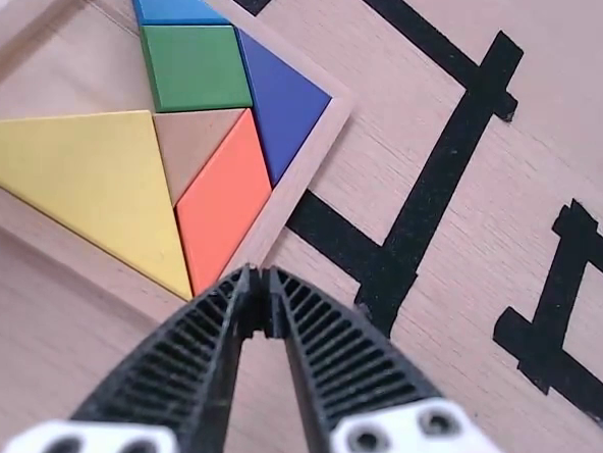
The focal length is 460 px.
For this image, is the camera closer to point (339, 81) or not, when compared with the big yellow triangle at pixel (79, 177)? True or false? false
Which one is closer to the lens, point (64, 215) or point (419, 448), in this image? point (419, 448)
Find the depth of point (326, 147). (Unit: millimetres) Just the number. 188
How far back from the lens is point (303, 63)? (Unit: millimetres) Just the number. 197
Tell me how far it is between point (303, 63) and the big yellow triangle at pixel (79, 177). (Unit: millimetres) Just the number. 102
